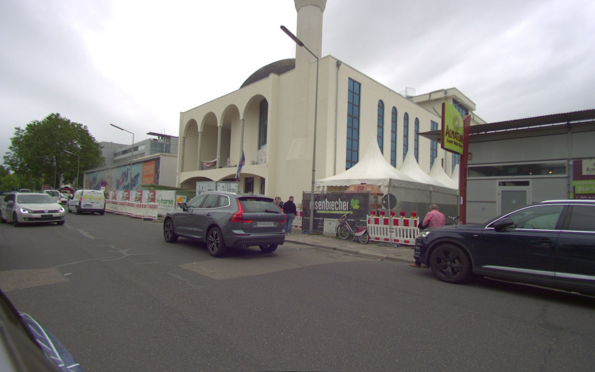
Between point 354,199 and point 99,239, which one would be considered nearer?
point 99,239

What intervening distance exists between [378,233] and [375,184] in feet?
9.87

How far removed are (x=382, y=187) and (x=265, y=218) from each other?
1050 centimetres

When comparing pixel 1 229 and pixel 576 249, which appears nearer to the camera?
pixel 576 249

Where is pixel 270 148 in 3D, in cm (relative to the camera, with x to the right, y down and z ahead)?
(-185, -294, 2535)

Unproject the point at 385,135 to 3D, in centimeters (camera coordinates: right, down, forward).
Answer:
(817, -430, 2742)

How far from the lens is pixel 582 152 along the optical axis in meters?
11.8

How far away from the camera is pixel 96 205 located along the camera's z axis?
71.8 feet

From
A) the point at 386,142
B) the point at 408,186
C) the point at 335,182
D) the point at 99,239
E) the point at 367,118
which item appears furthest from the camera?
the point at 386,142

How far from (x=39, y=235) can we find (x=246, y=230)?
27.9 feet

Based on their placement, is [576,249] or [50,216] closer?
[576,249]

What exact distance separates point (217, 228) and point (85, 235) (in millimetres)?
6343

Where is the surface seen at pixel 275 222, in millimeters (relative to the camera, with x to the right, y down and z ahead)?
(-417, 853, 7201)

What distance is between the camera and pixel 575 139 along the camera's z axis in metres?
11.9

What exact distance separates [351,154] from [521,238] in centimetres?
1886

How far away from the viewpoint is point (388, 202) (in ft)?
51.9

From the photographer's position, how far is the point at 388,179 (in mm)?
15871

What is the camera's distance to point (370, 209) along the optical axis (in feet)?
42.0

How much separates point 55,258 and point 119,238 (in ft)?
11.3

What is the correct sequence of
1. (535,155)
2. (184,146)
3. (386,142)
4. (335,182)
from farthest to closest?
1. (184,146)
2. (386,142)
3. (335,182)
4. (535,155)

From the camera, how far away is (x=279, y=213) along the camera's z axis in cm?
736

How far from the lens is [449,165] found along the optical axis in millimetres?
36961

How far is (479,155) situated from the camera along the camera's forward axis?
563 inches
